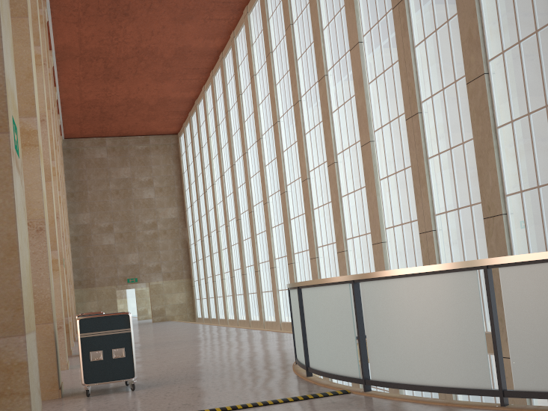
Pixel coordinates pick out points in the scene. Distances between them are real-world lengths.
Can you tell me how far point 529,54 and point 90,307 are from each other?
4963 cm

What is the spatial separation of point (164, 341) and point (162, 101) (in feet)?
92.6

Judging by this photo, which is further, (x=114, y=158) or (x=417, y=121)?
(x=114, y=158)

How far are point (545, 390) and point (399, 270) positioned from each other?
2.36 metres

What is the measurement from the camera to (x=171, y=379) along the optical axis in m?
13.8

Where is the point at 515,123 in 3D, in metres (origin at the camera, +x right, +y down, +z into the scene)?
(5.65, -1.90, 15.92)

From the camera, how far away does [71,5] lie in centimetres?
3442

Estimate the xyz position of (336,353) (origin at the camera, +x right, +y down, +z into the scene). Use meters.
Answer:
(1.01, 2.38, 10.52)

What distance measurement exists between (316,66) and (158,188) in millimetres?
36389

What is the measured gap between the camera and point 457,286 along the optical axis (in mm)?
8265

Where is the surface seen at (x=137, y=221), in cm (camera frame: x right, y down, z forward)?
(-1257, 148, 6037)

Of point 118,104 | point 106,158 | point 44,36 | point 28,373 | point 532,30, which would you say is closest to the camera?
point 28,373

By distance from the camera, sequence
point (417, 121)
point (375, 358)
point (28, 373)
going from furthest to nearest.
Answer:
point (417, 121) → point (375, 358) → point (28, 373)

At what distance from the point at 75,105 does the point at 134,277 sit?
16.9 metres

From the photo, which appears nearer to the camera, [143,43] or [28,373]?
[28,373]

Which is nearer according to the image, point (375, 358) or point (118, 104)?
point (375, 358)

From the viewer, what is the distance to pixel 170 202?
6152 cm

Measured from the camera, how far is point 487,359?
7942 millimetres

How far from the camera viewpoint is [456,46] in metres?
18.1

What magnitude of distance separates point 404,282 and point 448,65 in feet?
36.5

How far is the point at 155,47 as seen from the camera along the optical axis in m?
41.2

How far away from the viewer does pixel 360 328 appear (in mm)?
9817

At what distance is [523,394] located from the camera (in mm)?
7583
